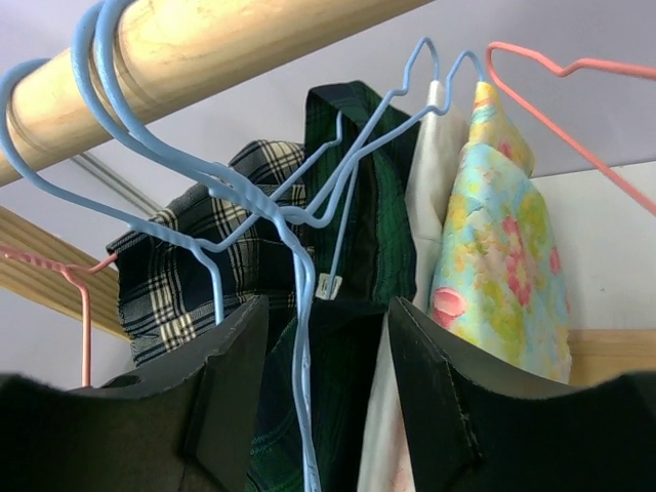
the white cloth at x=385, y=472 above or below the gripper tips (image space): below
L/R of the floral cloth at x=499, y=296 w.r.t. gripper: right
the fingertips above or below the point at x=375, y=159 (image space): below
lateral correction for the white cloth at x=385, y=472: right
